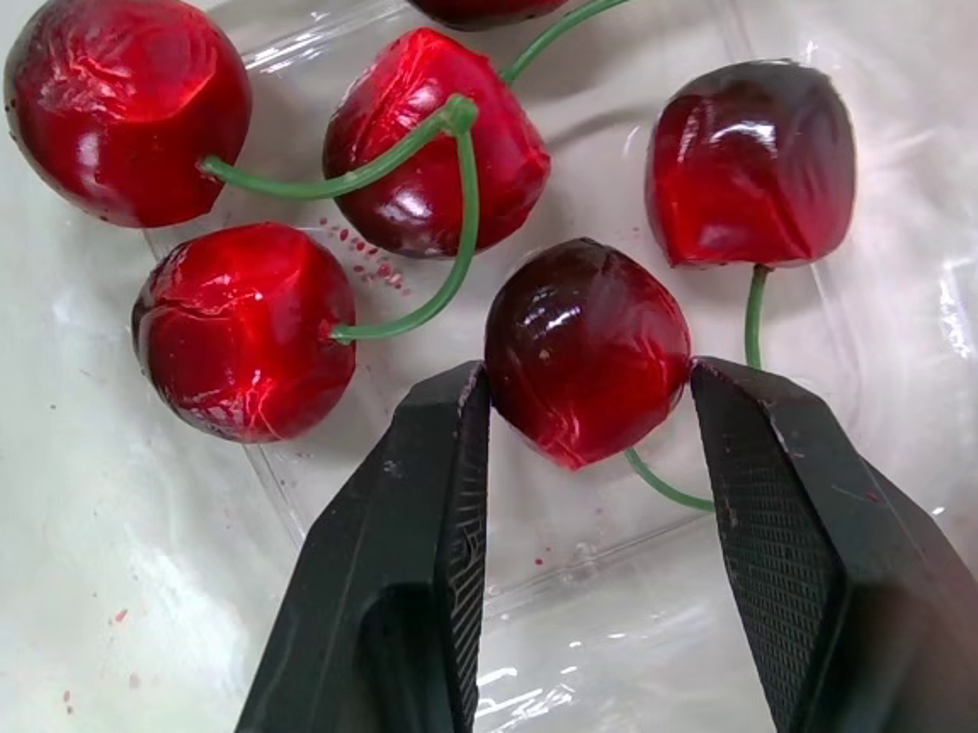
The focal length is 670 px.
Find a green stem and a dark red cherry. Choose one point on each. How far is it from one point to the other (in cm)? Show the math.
Green stem: pixel (699, 502), depth ≈ 11.7 cm
Dark red cherry: pixel (126, 87), depth ≈ 9.0 cm
Difference across the image ≈ 10.6 cm
Depth difference = 11.7 - 9.0 = 2.7 cm
Distance = sqrt(difference across the image^2 + depth difference^2) = sqrt(10.6^2 + 2.7^2) = 10.9 cm
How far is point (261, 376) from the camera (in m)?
0.10
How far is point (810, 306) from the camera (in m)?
0.12
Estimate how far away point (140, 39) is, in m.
0.09
